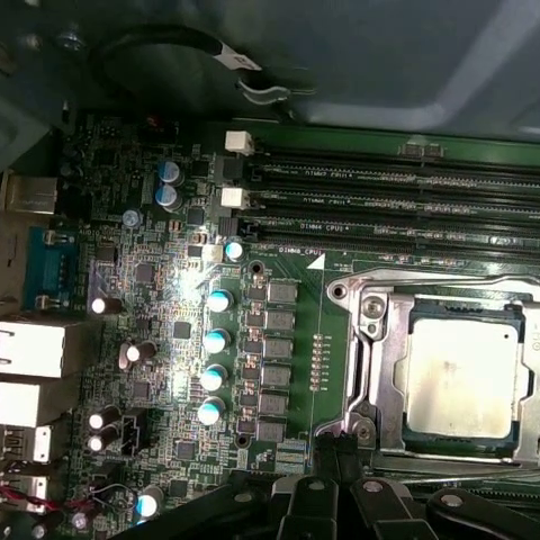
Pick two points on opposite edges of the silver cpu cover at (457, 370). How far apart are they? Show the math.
Actual size ≈ 7.6 cm
Edges: (451, 478), (464, 276)
Size in pixels = √((464 − 451)² + (478 − 276)²) = 202 px
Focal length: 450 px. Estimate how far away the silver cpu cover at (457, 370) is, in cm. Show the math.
Depth = focal length × actual size / size in pixels = 450 × 7.6 / 202 = 16.9 cm
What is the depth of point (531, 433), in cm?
16.1
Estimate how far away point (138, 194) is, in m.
0.173
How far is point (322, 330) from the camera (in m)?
0.170
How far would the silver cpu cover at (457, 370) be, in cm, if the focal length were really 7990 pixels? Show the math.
Depth = focal length × actual size / size in pixels = 7990 × 7.6 / 202 = 300.6 cm
